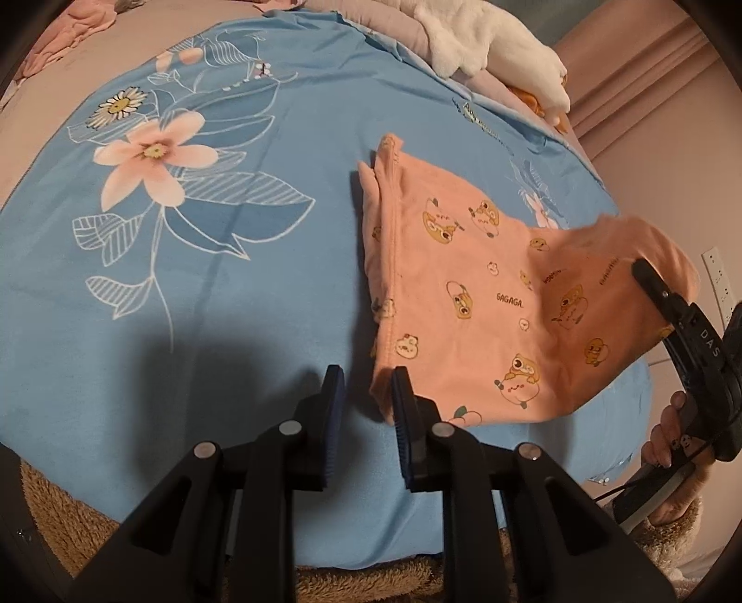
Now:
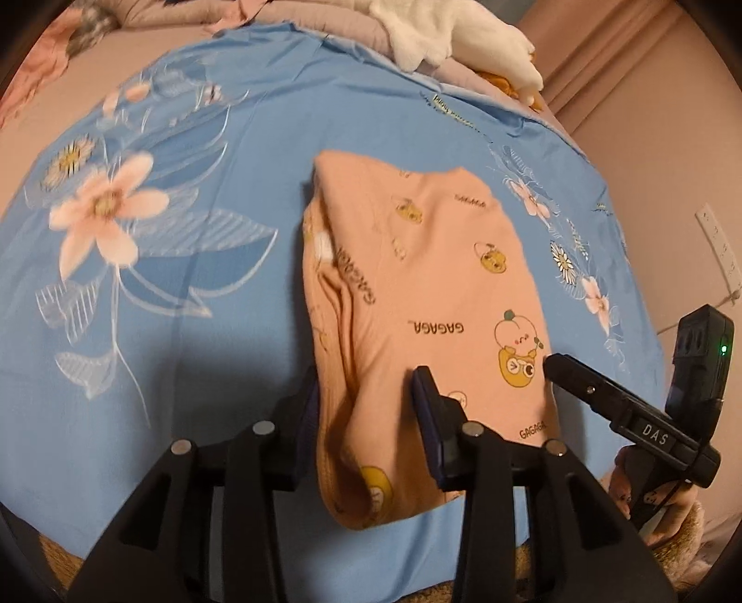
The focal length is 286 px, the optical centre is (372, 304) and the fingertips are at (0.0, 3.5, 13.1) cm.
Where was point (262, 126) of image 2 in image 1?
[307, 107]
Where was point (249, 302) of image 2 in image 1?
[285, 254]
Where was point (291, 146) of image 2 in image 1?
[332, 129]
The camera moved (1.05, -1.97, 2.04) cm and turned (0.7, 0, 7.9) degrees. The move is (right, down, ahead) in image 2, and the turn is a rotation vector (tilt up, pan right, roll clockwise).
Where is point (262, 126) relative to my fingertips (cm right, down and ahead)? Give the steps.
Match in image 1: (307, 107)
Lens distortion: too large to triangulate
Depth by eye ≈ 20.7 cm
Right of the camera ≈ -9.9 cm
Down from the camera ≈ -16.0 cm
From the fingertips = (right, down, depth) - fingertips = (-9.9, -16.0, 20.7) - (0.0, 3.5, 13.1) = (-9.9, -19.5, 7.6) cm
Between the fingers? no
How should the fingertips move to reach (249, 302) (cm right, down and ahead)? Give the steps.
Match in image 1: (285, 254)
Lens distortion: small
Corrected for the turn = (285, 254) rotated by (-0.7, 0, -7.9) degrees = (279, 270)
Parallax in y = 270 - 302 = -32 px
Pixels from centre = 270 - 304 = -34 px
Depth = (focal length · move down - pixels from centre · move ahead) / parallax = (286 · (-1.97) - (-34) · 2.04) / (-32) = (-563.42 - (-69.36)) / (-32) = -494.06 / (-32) = 15.4 cm
Right of the camera ≈ -7.0 cm
Down from the camera ≈ -0.1 cm
From the fingertips = (right, down, depth) - fingertips = (-7.0, -0.1, 15.4) - (0.0, 3.5, 13.1) = (-7.0, -3.6, 2.3) cm
Between the fingers? no
